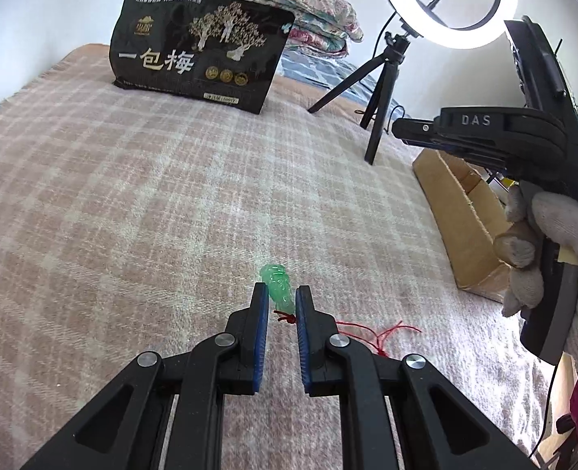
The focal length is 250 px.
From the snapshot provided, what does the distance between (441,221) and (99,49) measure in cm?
68.9

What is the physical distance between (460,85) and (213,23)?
1982mm

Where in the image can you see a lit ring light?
(447, 10)

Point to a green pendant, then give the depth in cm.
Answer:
(276, 282), 12.2 cm

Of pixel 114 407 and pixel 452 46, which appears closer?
pixel 114 407

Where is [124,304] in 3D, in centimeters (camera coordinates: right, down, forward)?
(-9.2, 4.0, 11.5)

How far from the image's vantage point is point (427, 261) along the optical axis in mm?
239

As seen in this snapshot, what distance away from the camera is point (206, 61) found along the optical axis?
0.804ft

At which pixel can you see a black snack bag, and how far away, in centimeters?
(197, 73), 25.2 centimeters

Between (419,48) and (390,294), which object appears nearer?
(390,294)

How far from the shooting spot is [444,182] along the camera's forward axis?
29.1 cm

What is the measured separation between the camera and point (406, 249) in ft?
0.780

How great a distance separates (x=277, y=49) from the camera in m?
0.243

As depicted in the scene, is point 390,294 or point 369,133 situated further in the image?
point 369,133

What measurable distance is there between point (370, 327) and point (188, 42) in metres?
0.360

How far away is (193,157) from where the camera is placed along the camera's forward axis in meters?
0.208

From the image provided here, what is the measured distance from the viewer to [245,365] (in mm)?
70

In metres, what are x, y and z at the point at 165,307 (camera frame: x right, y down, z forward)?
(-0.069, 0.041, 0.125)

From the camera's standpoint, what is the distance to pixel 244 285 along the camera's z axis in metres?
0.153

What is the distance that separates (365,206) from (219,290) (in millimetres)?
179
